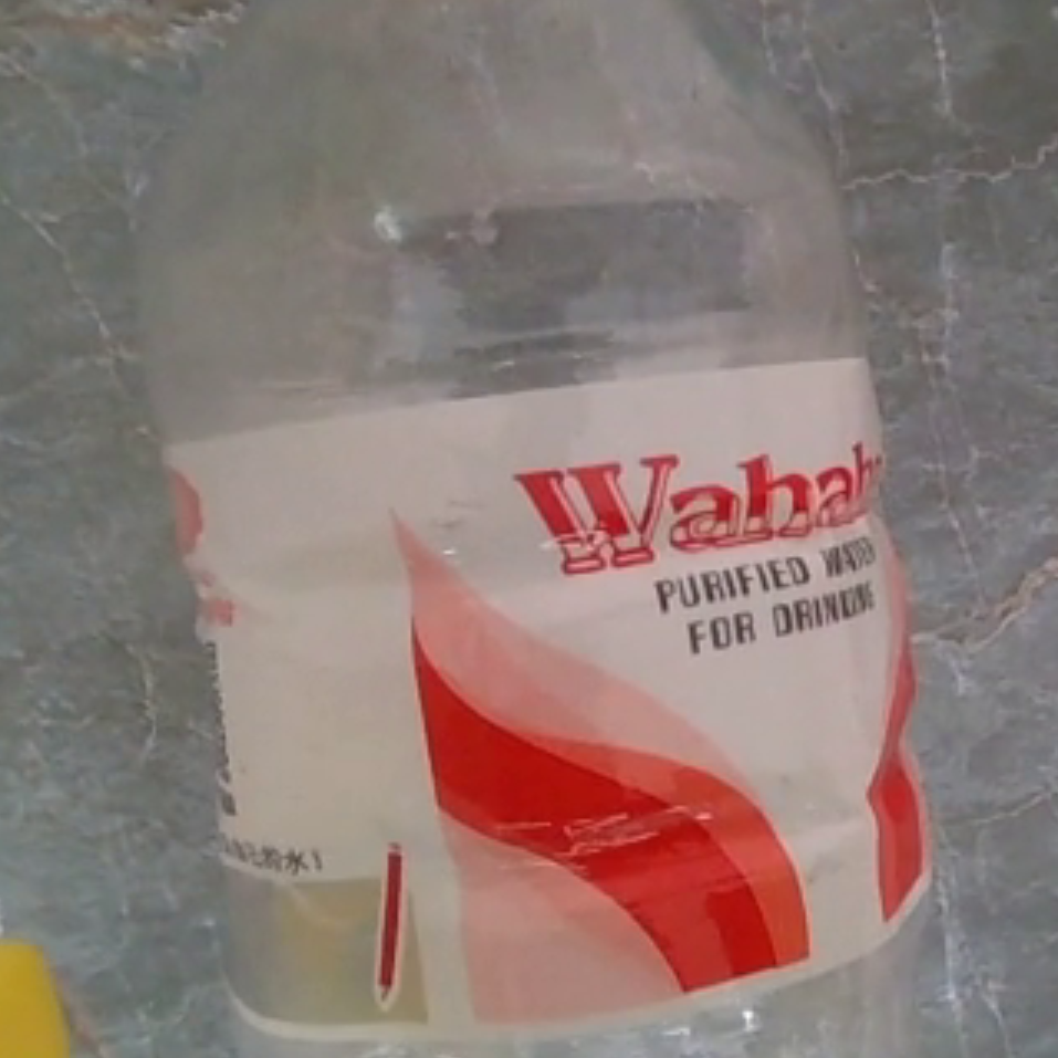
1. How much is the width of the red-and-white label at (562, 651)?
The red-and-white label at (562, 651) measures 54 mm across.
2. Tell me the distance between the red-and-white label at (562, 651) and the labelled bottle at (512, 373).
The segment joining the red-and-white label at (562, 651) and the labelled bottle at (512, 373) has a length of 20 mm.
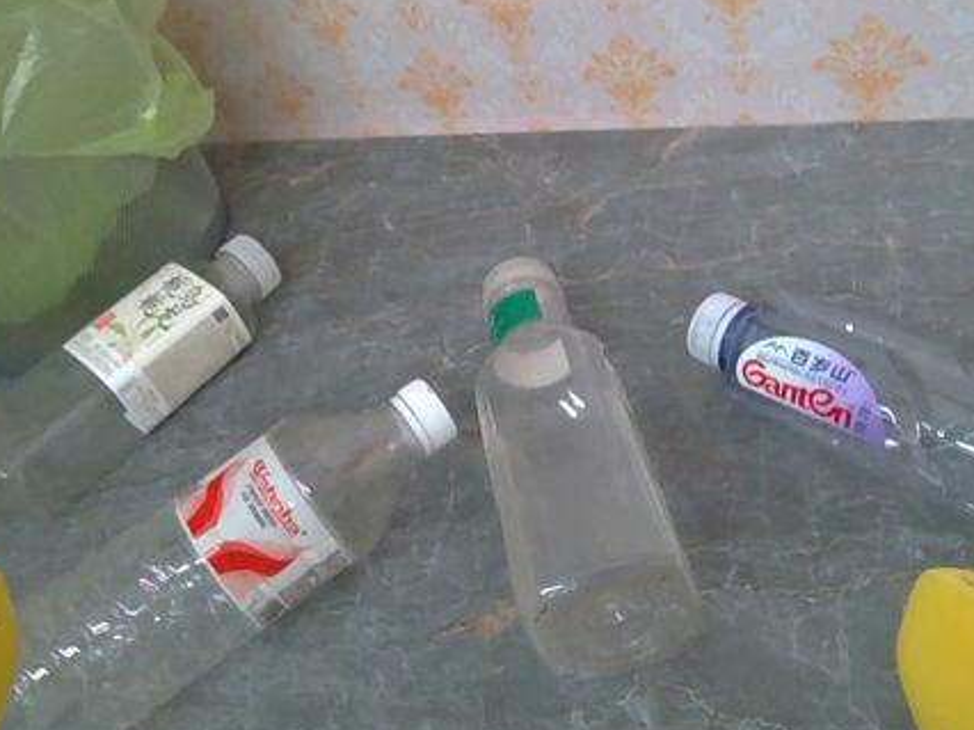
3. How much is the width of the small white-labelled bottle at (607, 591)?
The small white-labelled bottle at (607, 591) measures 58 mm across.
4. Tell me the distance between the red-white label at (270, 550) and the small white-labelled bottle at (607, 591).
The segment joining the red-white label at (270, 550) and the small white-labelled bottle at (607, 591) has a length of 141 mm.
